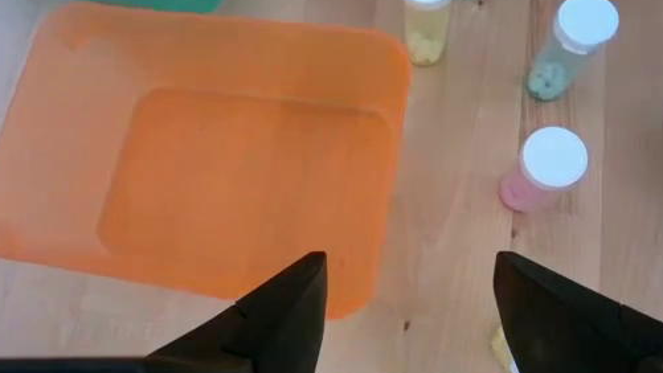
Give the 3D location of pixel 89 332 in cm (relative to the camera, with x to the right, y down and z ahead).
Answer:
(-13.7, 8.3, 25.2)

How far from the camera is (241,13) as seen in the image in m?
0.29

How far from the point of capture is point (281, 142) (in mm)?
262

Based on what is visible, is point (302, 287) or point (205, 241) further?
point (205, 241)

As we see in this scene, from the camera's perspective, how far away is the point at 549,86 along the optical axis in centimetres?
23.0

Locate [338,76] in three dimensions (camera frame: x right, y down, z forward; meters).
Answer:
(0.004, -0.059, 0.233)

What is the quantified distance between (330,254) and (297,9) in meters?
0.16

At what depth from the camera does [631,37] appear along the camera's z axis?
24.4 centimetres

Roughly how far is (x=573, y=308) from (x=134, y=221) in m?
0.25

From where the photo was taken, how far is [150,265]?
25.6 centimetres

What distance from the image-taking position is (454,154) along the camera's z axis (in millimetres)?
242

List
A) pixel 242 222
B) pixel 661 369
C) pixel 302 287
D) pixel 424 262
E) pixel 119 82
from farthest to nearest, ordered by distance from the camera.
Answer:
pixel 119 82 > pixel 242 222 > pixel 424 262 > pixel 302 287 > pixel 661 369

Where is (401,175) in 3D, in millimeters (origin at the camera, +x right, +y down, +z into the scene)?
(41, -6, 245)

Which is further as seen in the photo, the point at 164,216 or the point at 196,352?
the point at 164,216

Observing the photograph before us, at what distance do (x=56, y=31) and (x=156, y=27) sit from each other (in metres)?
0.05

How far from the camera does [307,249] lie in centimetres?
24.3

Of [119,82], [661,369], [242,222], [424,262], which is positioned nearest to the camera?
[661,369]

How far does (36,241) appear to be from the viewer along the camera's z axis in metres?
0.23

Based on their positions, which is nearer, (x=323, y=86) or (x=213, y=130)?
(x=323, y=86)

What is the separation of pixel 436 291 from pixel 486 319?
0.097ft

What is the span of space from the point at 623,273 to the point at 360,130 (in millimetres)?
164

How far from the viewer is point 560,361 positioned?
7.0 centimetres

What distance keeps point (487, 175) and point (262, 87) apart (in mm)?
142
